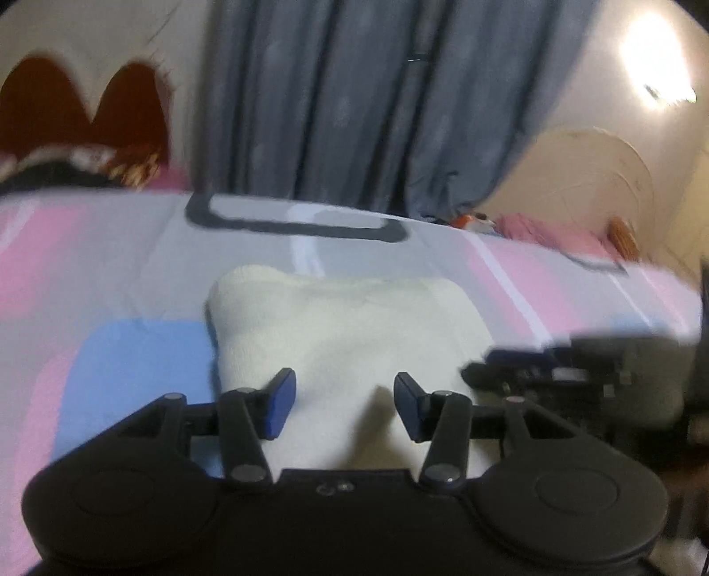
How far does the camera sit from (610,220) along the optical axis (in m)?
1.47

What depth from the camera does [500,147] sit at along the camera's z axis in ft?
3.56

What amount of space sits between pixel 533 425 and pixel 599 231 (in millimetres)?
2116

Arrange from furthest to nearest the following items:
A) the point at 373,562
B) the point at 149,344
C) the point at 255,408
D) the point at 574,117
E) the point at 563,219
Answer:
the point at 563,219
the point at 574,117
the point at 149,344
the point at 255,408
the point at 373,562

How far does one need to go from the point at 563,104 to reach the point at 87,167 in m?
1.80

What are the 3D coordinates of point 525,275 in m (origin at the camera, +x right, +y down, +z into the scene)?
(0.230, -0.035, 0.379)

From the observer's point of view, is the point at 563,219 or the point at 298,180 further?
the point at 563,219

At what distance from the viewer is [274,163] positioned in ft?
3.32

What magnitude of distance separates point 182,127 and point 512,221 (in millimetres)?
1419

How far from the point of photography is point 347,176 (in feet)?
3.79

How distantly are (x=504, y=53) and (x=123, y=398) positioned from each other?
54.87 inches

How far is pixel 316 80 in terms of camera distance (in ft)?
2.86

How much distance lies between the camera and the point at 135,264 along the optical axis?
24.0cm

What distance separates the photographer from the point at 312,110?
0.94 m

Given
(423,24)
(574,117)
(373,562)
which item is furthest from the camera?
(574,117)

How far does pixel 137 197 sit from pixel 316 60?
0.82 meters

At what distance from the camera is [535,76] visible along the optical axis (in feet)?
2.92

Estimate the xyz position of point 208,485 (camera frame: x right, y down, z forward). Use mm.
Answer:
(-28, 37, 56)

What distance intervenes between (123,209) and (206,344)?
21.3cm

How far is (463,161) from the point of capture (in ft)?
3.64

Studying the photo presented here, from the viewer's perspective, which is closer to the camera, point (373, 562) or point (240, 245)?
point (373, 562)

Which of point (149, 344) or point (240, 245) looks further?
point (240, 245)

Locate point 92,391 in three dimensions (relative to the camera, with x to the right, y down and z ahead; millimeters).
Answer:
(-159, 56, 156)
